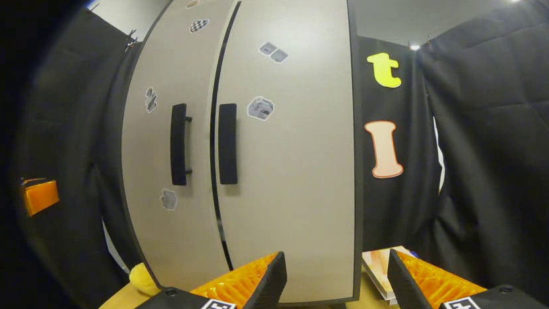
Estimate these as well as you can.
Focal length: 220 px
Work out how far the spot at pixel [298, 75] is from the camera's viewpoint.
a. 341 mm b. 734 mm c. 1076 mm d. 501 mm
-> a
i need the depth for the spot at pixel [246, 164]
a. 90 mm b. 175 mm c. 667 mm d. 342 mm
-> d
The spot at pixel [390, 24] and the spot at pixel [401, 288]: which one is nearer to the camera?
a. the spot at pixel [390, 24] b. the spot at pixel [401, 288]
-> b
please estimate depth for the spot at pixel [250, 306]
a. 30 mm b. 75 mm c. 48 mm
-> b
